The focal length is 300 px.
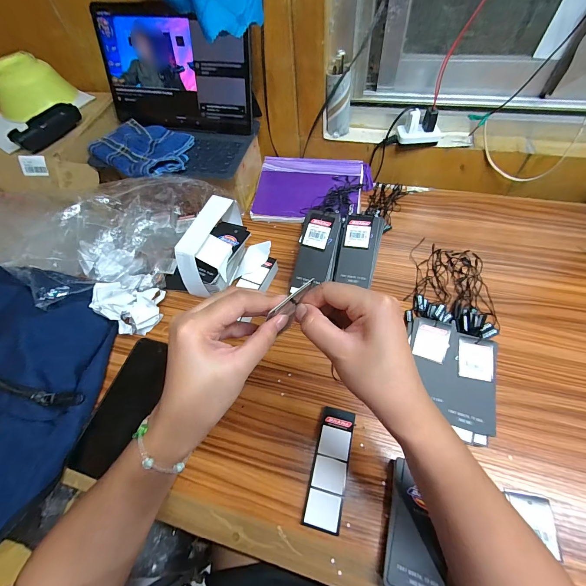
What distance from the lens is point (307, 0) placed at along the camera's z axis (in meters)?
0.41

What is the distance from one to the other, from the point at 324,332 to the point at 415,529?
24.5 cm

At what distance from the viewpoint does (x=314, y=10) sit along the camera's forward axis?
16.56 inches

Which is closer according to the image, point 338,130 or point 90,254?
point 90,254

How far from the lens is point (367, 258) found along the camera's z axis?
434 millimetres

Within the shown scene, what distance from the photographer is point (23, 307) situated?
0.40m

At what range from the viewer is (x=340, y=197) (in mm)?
555

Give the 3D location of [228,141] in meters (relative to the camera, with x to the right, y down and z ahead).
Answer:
(-0.114, -0.269, 0.527)

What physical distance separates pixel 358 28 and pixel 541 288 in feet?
1.62

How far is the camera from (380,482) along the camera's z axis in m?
0.33

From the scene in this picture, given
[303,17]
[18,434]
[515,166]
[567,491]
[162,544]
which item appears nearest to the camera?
[567,491]

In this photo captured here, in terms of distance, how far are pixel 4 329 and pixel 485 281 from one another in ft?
2.26

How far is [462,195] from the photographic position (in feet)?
1.84

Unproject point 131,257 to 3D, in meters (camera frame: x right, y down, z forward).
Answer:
(-0.266, -0.058, 0.488)

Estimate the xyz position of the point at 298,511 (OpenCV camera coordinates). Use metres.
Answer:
(0.006, 0.236, 0.320)

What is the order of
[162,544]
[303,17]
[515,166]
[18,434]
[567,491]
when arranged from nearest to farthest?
[567,491]
[18,434]
[303,17]
[162,544]
[515,166]

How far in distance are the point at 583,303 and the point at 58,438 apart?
726mm

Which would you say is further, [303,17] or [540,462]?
[303,17]

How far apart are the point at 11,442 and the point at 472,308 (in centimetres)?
61.4

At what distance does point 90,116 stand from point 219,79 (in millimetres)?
249

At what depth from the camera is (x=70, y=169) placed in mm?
494

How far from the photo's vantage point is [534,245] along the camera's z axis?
487 mm

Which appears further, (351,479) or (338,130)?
(338,130)
